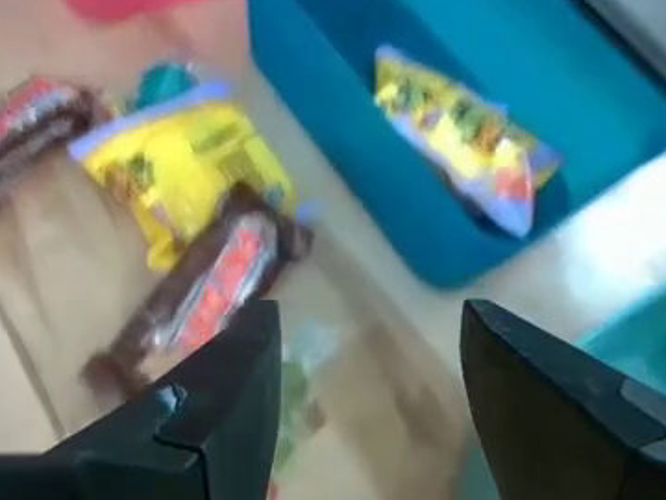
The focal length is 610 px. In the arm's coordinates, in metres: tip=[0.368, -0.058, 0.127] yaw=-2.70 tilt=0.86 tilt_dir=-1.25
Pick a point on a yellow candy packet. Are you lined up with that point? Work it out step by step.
Yellow candy packet: pixel (167, 156)
Spot straight below the gripper: (306, 451)
Offset right in the picture ≈ -0.065 m
Offset up in the picture ≈ 0.117 m
Picture right, in the arm's axes = (cos(yaw), sin(yaw)) = (cos(-2.70), sin(-2.70)) = (-0.904, -0.427)
Picture up, in the arm's axes = (-sin(yaw), cos(yaw)) = (0.427, -0.904)
Move = offset right · picture right + offset up · picture up = -0.065 · (-0.904, -0.427) + 0.117 · (0.427, -0.904) = (0.109, -0.078) m
Target = tip + move = (0.368, -0.058) + (0.109, -0.078) = (0.477, -0.136) m
Distance to move = √(0.109² + (-0.078)²) = 0.134 m
Lined up (within 0.02 m)? 0.134 ≥ 0.02, so no
